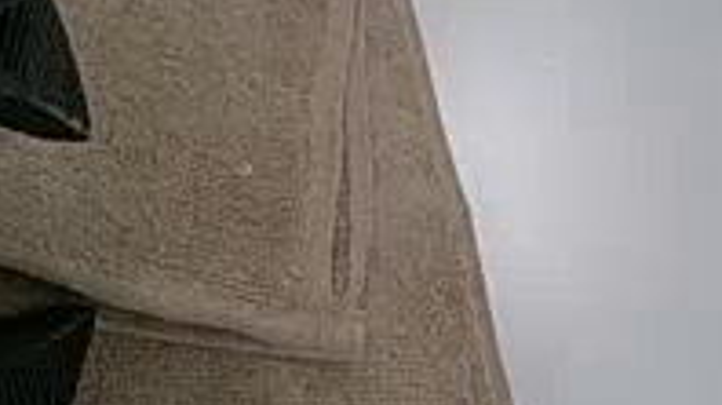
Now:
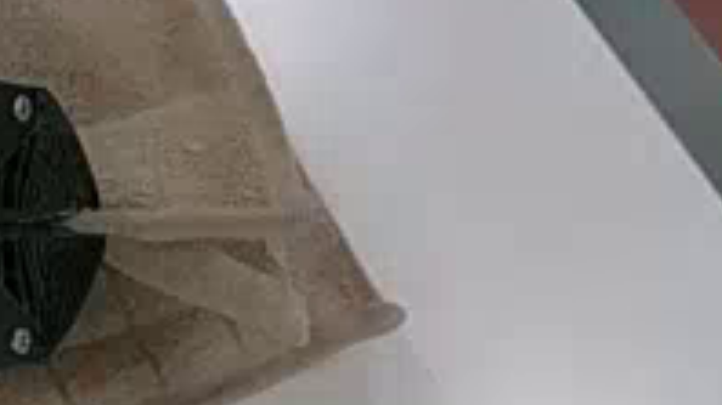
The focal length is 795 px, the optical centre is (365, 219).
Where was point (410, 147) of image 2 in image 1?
out of view
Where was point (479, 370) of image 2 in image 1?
out of view
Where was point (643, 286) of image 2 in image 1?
out of view
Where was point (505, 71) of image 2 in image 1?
out of view
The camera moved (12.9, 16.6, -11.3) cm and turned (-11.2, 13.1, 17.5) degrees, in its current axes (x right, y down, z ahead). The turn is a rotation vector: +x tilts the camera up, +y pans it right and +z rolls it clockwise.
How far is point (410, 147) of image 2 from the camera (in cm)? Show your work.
Same point in image 1: out of view, so can't triangulate
Depth by eye ≈ 36.6 cm
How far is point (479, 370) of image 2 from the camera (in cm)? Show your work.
Same point in image 1: out of view, so can't triangulate
Depth by eye ≈ 32.2 cm
